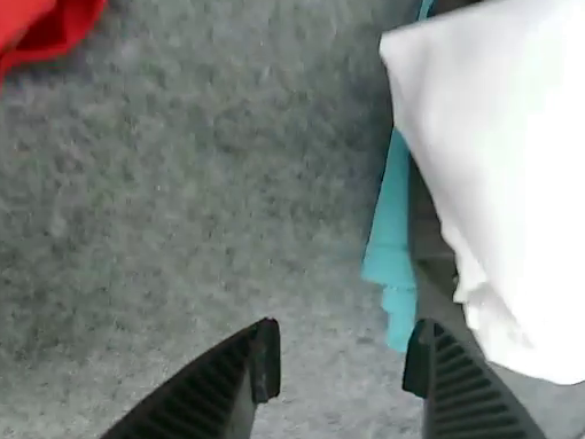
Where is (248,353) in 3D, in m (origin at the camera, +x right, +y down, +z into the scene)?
(-0.010, 0.030, 0.116)

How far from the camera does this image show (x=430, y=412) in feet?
0.306

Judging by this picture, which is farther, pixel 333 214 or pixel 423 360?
pixel 333 214

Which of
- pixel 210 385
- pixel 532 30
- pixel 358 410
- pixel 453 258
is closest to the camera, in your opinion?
pixel 210 385

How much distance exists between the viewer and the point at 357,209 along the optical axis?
241mm

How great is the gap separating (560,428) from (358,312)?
0.555 ft

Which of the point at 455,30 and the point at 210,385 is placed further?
the point at 455,30

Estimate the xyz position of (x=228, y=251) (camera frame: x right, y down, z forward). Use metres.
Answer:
(-0.028, 0.014, 0.228)

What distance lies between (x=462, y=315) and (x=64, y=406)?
0.578 ft

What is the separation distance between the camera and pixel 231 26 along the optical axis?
0.682ft

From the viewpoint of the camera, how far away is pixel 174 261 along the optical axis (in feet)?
0.731

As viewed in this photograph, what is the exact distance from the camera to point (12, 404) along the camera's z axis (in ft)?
0.714

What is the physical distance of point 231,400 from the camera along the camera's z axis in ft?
0.329

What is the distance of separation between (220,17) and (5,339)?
15.4 centimetres

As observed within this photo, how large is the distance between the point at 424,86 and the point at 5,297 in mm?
179

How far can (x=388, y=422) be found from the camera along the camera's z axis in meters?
0.276

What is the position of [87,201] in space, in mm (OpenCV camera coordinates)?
(-80, -7, 207)

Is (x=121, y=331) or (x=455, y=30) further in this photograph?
(x=121, y=331)

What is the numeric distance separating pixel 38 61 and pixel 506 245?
0.181 meters

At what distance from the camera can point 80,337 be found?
0.718ft

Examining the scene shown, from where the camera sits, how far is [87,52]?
0.196 metres

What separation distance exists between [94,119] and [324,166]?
0.095 m

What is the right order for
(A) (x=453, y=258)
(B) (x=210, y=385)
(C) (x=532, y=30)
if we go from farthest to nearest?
1. (A) (x=453, y=258)
2. (C) (x=532, y=30)
3. (B) (x=210, y=385)
